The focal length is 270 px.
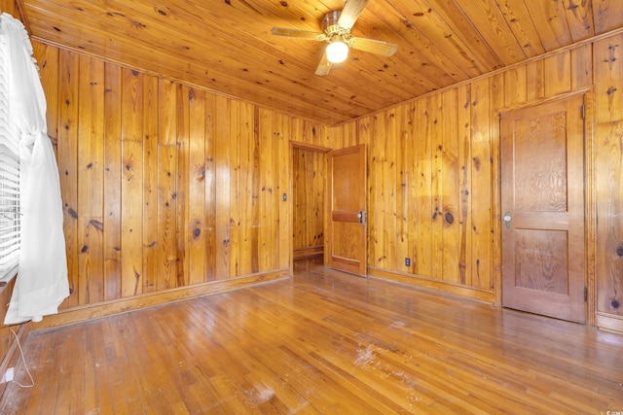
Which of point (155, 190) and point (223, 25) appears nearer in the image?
point (223, 25)

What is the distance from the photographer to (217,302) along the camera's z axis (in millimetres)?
3078

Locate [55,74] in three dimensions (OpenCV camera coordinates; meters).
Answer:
(-2.35, -1.23, 2.45)

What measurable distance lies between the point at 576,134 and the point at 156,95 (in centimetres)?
431

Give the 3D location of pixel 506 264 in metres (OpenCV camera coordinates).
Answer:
(2.12, 0.62, 2.88)

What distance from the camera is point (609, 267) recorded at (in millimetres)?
2332

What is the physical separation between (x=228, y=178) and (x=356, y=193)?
2037 mm

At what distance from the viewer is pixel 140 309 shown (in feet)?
9.37

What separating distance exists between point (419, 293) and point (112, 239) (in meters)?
3.54

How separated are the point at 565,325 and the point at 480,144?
1.97 meters

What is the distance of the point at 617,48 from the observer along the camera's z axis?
231 centimetres

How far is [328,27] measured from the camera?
206 centimetres

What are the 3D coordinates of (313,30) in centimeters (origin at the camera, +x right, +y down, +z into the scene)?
(2, -149, 224)

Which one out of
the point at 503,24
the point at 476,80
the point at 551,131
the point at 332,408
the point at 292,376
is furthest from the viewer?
the point at 476,80

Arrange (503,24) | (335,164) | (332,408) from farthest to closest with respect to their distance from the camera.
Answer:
(335,164) → (503,24) → (332,408)

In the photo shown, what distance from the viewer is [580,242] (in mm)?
2463

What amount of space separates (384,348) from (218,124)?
10.3ft

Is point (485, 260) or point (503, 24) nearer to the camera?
point (503, 24)

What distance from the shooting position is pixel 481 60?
273cm

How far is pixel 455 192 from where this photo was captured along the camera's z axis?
10.9 ft

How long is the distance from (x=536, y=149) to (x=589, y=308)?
1.56 metres

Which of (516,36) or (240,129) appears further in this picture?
(240,129)

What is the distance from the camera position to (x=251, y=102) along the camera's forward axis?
12.4ft
